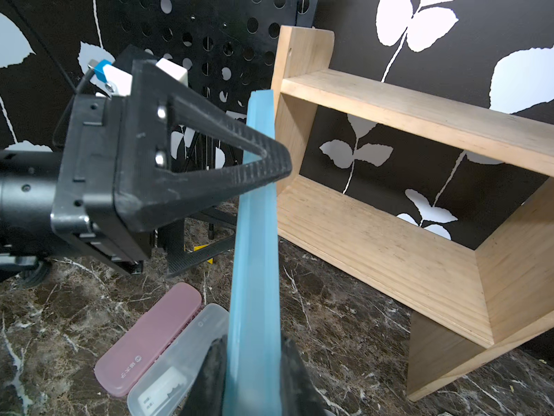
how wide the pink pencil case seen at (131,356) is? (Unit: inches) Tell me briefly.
Width-wise, the pink pencil case seen at (131,356) comes in at 3.0 in.
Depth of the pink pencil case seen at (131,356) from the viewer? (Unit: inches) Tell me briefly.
Looking through the camera, the pink pencil case seen at (131,356) is about 16.9 in away.
